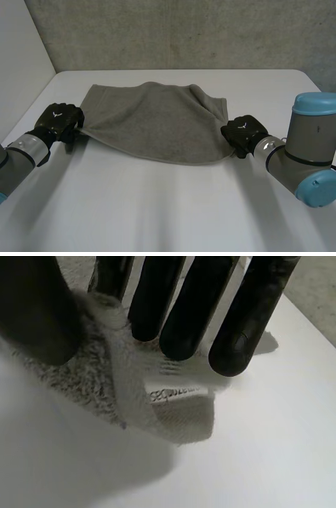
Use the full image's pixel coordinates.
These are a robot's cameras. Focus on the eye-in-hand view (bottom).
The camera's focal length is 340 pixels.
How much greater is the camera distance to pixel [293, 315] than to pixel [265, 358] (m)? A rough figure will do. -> 0.16
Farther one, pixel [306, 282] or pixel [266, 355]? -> pixel [306, 282]
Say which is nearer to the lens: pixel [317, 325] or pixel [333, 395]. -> pixel [333, 395]
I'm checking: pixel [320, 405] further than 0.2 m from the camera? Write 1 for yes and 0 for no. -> 1
